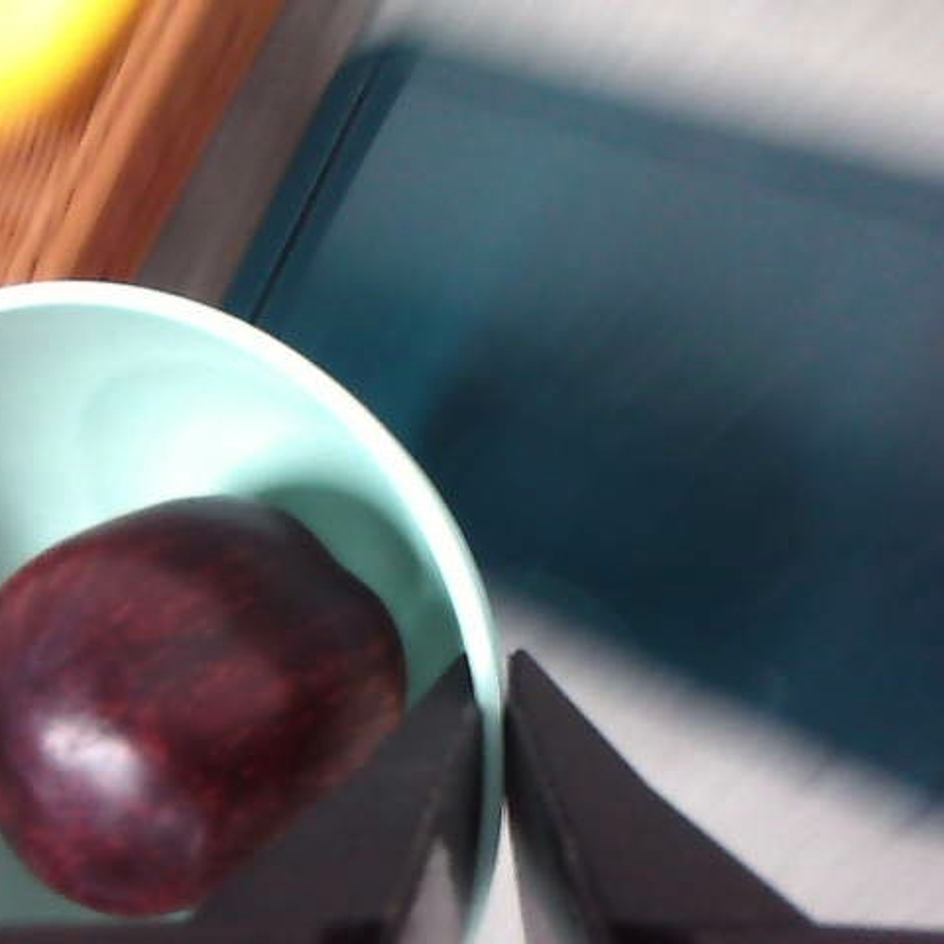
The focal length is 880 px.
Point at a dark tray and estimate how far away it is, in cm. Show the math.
Pixel: (748, 492)
Endpoints: (625, 654), (759, 147)
Apparent size = √((759 − 625)² + (654 − 147)²) = 524 px
True size ≈ 15.1 cm
Distance = focal length × true size ÷ apparent size = 880 × 15.1 ÷ 524 = 25.4 cm
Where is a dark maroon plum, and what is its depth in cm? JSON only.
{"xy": [174, 699], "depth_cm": 10.9}
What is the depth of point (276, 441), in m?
0.146
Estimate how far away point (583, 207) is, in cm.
26.8
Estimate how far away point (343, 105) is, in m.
0.291
